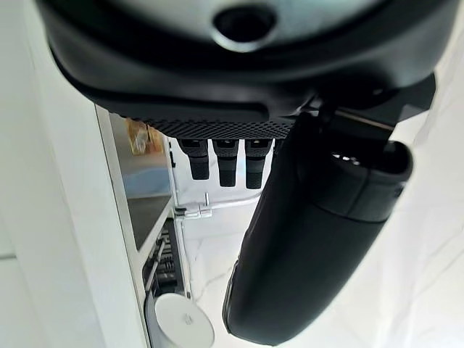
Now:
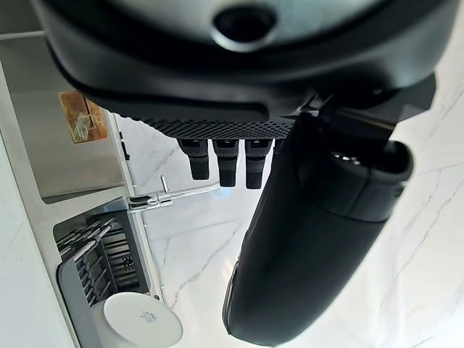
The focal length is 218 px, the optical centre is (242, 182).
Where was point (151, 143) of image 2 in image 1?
hidden
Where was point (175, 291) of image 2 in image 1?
[202, 286]
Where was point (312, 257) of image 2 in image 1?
on the gripper
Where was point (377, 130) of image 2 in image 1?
on the gripper
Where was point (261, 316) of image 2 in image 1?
on the gripper
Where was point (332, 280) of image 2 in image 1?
on the gripper
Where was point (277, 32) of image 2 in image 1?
on the gripper
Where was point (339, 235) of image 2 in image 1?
on the gripper
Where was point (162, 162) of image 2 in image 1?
hidden
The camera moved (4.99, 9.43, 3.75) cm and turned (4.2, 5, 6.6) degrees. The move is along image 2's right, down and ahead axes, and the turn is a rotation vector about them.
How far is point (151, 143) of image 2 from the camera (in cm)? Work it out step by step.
Same point in image 1: hidden, so can't triangulate
Depth ≈ 63.7 cm
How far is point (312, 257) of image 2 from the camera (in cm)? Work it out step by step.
Same point in image 1: it moves with the camera, so can't triangulate
Depth ≈ 7.0 cm
